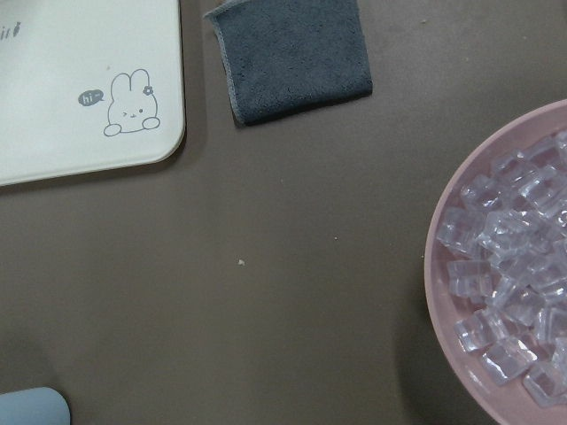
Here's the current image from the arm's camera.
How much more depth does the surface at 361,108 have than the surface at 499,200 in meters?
0.084
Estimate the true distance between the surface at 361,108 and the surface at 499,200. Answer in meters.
0.138
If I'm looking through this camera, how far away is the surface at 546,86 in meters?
0.321
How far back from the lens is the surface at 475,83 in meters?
0.333
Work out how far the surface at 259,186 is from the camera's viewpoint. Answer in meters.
0.362
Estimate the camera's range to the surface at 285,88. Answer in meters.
0.354
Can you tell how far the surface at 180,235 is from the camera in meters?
0.372
